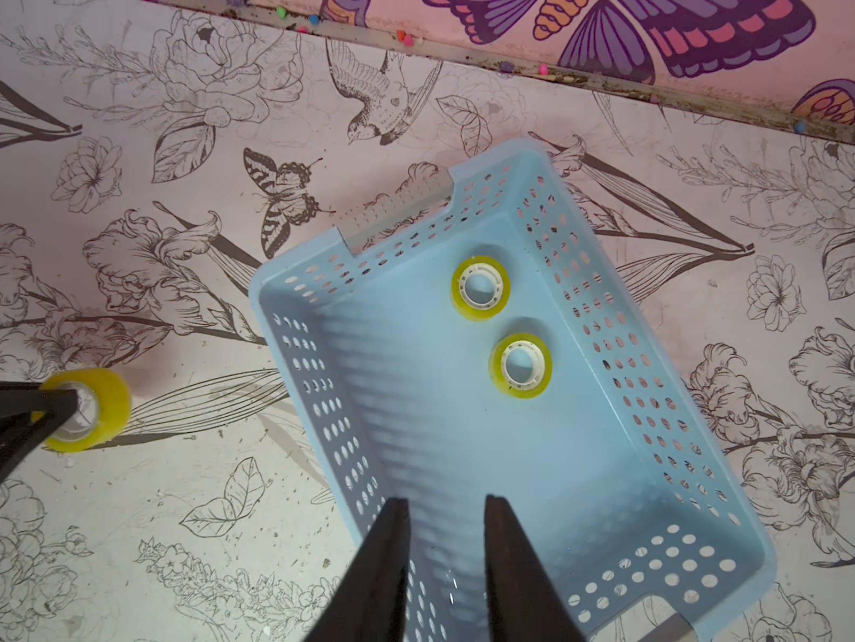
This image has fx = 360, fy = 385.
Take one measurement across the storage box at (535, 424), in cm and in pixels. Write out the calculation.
Actual size ≈ 21.4 cm
Opposite edges: (346, 525), (666, 355)
Apparent size = √((666 − 346)² + (525 − 355)²) = 362 px
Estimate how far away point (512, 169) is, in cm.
26.0
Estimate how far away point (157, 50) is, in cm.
33.1
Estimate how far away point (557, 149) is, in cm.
33.7
